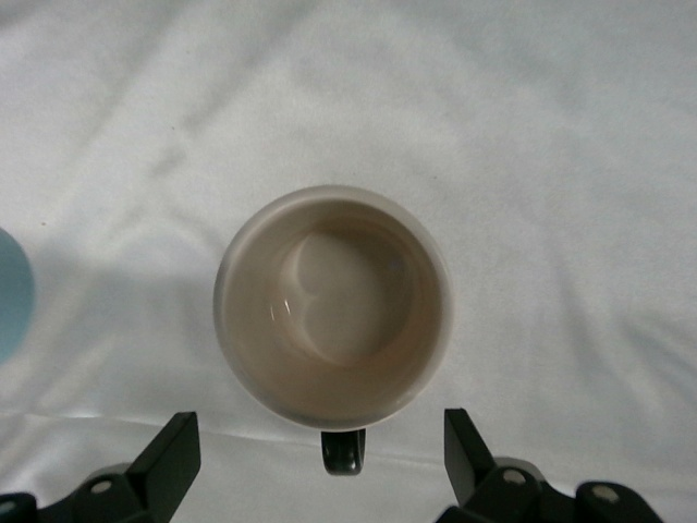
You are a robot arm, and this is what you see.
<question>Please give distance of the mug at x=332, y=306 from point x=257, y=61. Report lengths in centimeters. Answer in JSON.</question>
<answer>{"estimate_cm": 17}</answer>
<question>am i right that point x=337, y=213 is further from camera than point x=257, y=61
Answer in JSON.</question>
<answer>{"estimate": false}</answer>
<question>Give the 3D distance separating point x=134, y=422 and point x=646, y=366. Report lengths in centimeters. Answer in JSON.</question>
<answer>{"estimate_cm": 35}</answer>
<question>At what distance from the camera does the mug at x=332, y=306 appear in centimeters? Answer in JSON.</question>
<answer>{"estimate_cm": 25}</answer>
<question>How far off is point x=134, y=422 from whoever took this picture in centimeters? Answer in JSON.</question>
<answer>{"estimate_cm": 30}</answer>
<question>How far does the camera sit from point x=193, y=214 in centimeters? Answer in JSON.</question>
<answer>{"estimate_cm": 29}</answer>
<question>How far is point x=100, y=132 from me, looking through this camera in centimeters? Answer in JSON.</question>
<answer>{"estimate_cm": 30}</answer>
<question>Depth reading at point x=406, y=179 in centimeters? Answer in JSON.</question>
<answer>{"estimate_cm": 27}</answer>
